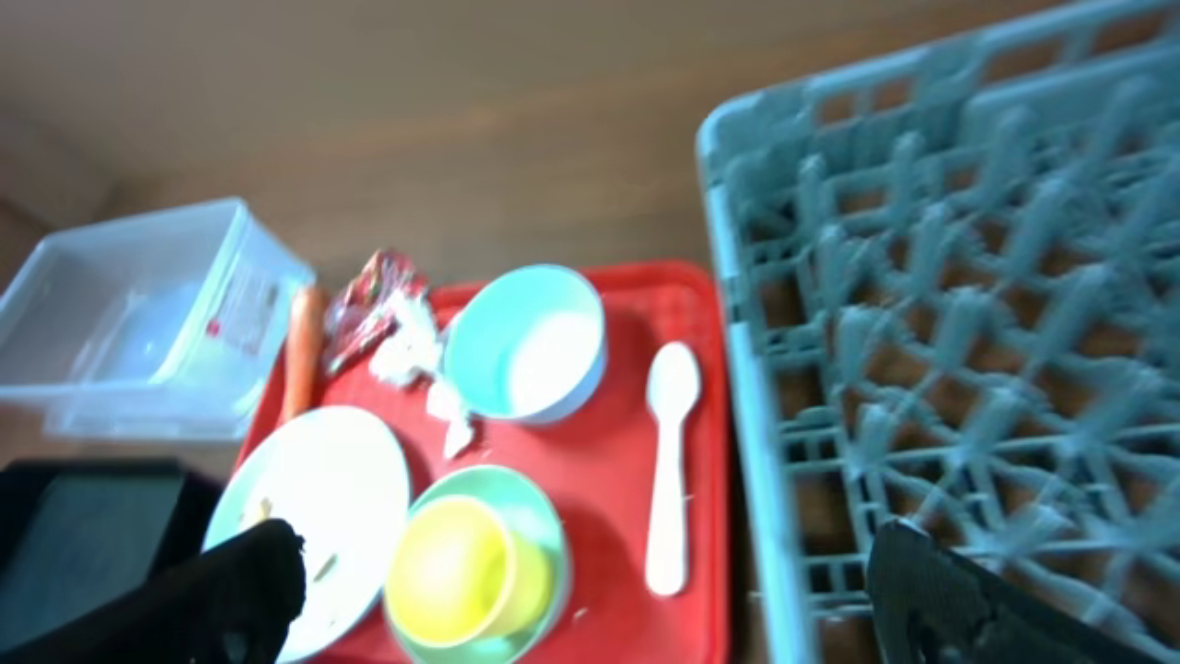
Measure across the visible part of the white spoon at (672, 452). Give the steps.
Actual span: about 16.0 cm
Endpoints: (671, 594), (674, 344)
Span in pixels = sqrt((674 - 671)^2 + (594 - 344)^2) = 250 px
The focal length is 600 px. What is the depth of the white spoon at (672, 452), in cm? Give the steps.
Depth = focal length * actual span / span in pixels = 600 * 16.0 / 250 = 38.4 cm
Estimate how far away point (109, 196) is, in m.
0.871
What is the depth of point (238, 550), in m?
0.079
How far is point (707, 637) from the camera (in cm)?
33.2
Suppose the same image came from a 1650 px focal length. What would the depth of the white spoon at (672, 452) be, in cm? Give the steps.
Depth = focal length * actual span / span in pixels = 1650 * 16.0 / 250 = 105.6 cm
